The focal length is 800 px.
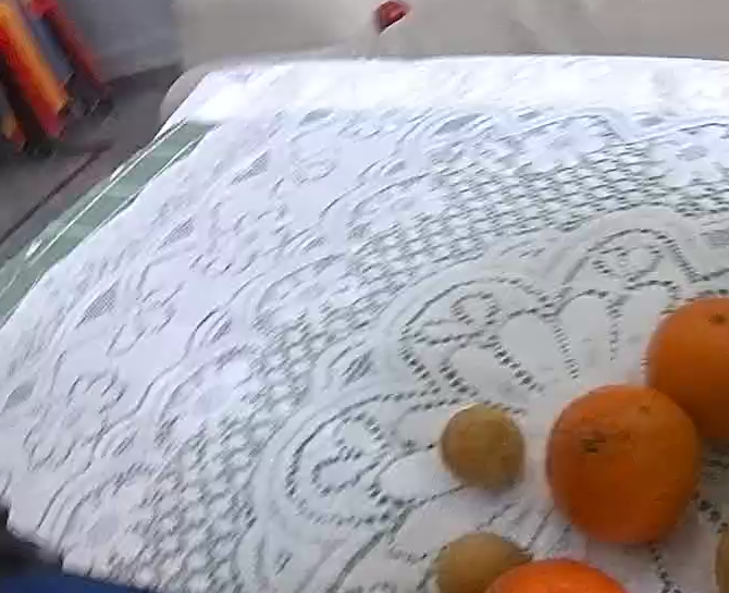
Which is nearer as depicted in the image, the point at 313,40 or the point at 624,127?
the point at 624,127

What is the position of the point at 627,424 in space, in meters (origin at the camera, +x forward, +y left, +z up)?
(0.205, -0.069, -0.033)

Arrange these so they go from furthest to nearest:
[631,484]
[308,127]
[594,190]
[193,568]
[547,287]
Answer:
[308,127] → [594,190] → [547,287] → [193,568] → [631,484]

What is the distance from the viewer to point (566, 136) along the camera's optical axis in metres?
0.426

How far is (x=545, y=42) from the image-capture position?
0.571 meters

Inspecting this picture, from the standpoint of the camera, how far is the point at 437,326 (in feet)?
1.095

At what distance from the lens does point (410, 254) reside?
38.7 centimetres

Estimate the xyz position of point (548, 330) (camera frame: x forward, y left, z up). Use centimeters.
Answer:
(30.6, -7.0, -1.2)

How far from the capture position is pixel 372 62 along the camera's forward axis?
642 mm

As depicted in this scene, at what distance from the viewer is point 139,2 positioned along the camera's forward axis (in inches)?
95.53

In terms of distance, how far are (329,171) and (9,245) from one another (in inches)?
80.02

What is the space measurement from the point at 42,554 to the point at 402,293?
0.693 feet

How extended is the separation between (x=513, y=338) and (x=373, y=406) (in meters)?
0.059

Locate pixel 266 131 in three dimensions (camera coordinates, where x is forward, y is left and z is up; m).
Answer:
(0.603, 0.076, 0.124)

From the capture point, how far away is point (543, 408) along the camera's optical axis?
274 mm

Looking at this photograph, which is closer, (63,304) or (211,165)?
(63,304)

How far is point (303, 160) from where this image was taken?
53.1 cm

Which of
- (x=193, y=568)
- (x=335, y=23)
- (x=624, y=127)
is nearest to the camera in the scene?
(x=193, y=568)

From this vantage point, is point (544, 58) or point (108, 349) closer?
point (108, 349)

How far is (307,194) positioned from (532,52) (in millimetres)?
207

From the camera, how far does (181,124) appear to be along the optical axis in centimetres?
71.4

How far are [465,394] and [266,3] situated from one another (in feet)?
2.174

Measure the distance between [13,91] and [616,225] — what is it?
8.882 feet
